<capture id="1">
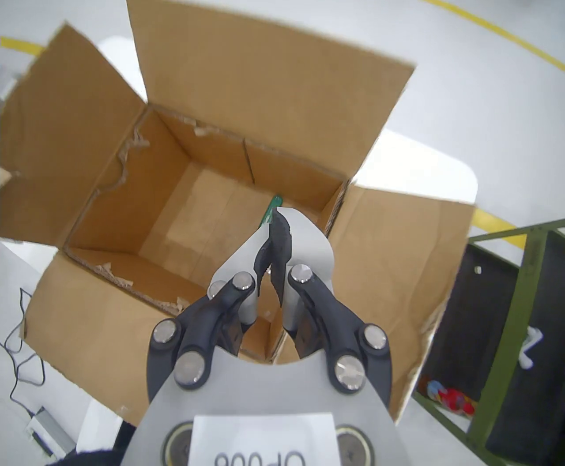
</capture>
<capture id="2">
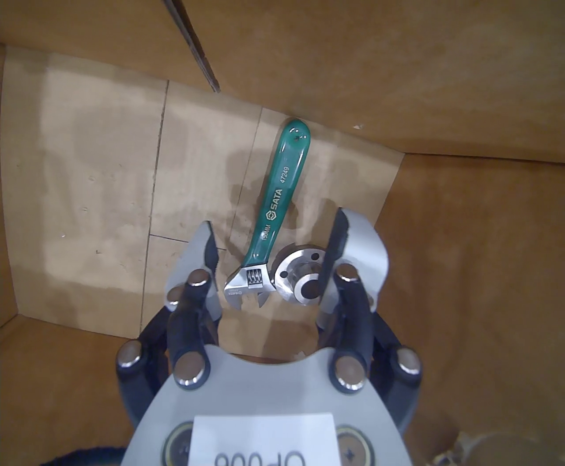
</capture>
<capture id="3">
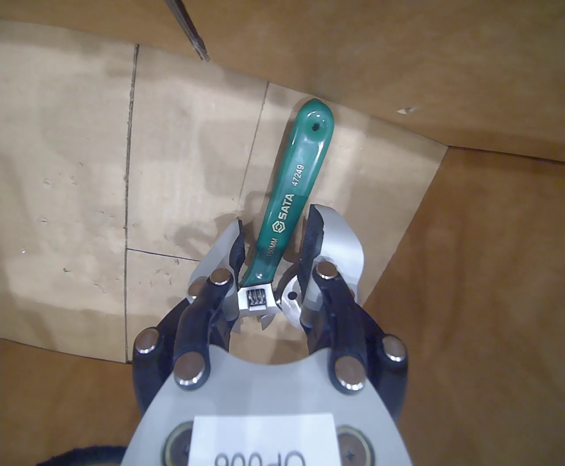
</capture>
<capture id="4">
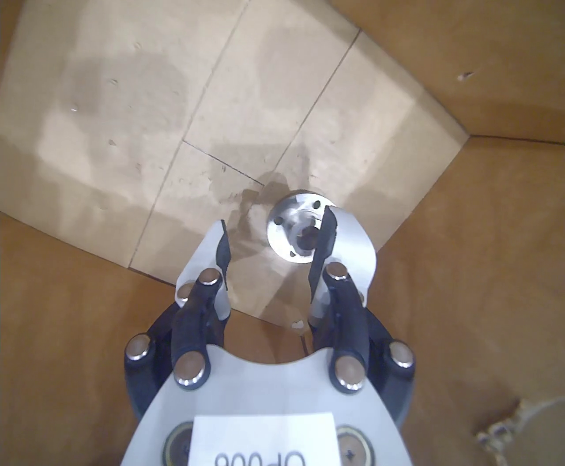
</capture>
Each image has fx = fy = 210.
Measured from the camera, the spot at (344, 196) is 0.156 m away.
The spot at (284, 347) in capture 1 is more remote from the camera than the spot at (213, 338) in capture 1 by 0.157 m.
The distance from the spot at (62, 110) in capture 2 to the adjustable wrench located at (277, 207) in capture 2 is 0.156 m.
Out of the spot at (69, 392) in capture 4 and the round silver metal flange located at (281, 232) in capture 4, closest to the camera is the spot at (69, 392) in capture 4.
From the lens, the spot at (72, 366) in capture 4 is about 0.100 m away.
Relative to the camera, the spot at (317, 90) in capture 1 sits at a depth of 0.205 m.
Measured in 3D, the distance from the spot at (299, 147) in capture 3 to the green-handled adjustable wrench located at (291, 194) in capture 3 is 0.025 m.
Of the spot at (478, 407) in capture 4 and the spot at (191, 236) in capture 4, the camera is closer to the spot at (478, 407) in capture 4.
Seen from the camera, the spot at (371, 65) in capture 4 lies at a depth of 0.123 m.
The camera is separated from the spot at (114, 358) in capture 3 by 0.168 m.
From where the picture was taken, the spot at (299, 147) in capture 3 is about 0.104 m away.
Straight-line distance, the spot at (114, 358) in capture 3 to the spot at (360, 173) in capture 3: 0.231 m.
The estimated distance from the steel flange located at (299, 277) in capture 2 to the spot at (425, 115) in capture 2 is 0.130 m.
